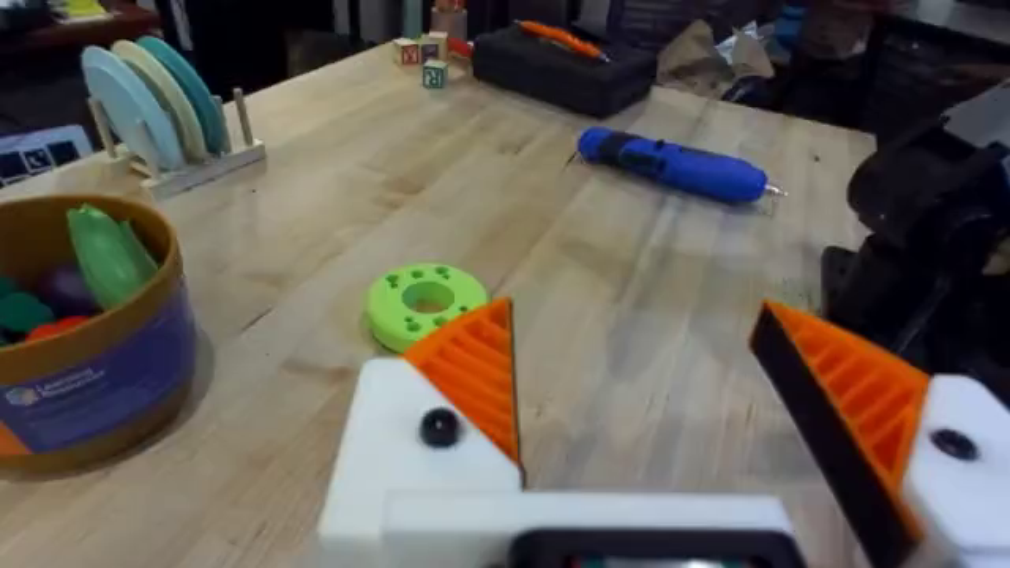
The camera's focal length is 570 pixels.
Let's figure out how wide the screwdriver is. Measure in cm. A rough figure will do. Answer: 5
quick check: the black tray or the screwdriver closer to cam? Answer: screwdriver
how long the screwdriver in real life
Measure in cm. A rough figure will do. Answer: 24
